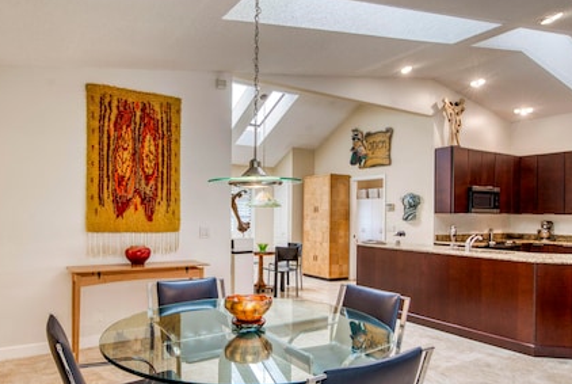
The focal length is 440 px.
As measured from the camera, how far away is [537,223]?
7.22m

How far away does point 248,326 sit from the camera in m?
2.25

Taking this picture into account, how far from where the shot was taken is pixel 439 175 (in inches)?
252

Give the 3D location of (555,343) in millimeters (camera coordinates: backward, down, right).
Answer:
(-4151, 1348, 2357)

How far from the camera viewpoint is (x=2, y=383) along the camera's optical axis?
2.99 metres

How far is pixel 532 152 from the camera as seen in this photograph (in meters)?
7.25

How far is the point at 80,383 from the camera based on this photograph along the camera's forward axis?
166 centimetres

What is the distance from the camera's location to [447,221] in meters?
6.64

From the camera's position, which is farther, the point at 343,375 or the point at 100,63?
the point at 100,63

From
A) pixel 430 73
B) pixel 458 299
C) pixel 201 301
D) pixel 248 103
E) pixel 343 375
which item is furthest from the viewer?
pixel 248 103

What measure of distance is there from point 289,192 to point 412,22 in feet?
16.3

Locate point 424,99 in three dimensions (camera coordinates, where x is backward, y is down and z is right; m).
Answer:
(-6.31, -1.27, 1.89)

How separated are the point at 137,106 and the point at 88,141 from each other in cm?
58

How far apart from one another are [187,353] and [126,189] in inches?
96.7

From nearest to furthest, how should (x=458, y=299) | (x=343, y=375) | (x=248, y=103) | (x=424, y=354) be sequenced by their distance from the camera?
(x=343, y=375)
(x=424, y=354)
(x=458, y=299)
(x=248, y=103)

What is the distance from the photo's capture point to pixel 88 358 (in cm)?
358

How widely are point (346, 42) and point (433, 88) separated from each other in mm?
2789

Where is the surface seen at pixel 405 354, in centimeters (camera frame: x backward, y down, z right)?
(-160, 58, 42)

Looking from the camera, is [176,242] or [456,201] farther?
[456,201]

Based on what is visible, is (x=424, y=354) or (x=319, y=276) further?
(x=319, y=276)

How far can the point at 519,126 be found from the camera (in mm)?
7403

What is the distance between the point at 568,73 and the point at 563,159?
124 cm

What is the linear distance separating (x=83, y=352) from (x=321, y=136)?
6087 millimetres
